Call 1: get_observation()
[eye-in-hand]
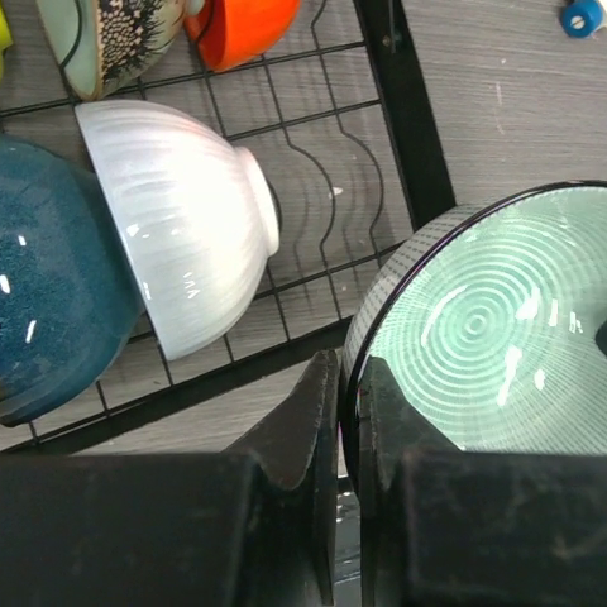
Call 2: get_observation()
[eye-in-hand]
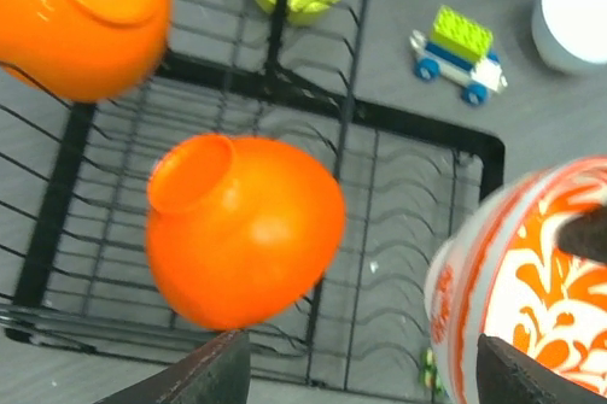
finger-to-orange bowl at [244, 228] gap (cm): 11.4
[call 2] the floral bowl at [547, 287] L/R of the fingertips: right
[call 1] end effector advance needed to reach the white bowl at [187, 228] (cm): 7.5
